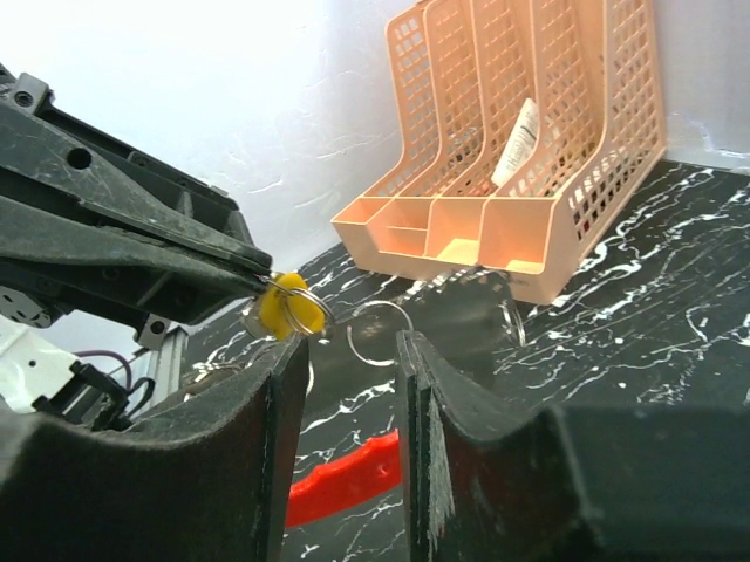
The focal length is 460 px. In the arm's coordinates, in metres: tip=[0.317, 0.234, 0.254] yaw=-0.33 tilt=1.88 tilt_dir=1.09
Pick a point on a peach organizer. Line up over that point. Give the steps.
Peach organizer: at (423, 231)
Where the gripper would land: below the picture
Gap right in the picture: about 0.012 m
Gap up in the picture: about 0.412 m
Picture right, in the arm's axes = (cos(yaw), sin(yaw)) = (cos(-0.33), sin(-0.33)) = (0.946, -0.324)
Picture up, in the arm's axes = (-sin(yaw), cos(yaw)) = (0.324, 0.946)
Move = gap right * picture right + gap up * picture up = 0.012 * (0.946, -0.324) + 0.412 * (0.324, 0.946) = (0.145, 0.386) m
Goal = tip + move = (0.317, 0.234) + (0.145, 0.386) = (0.462, 0.620) m
Length of the move = sqrt(0.145^2 + 0.386^2) = 0.412 m
Lined up before moving (within 0.02 m)? 0.412 >= 0.02, so no
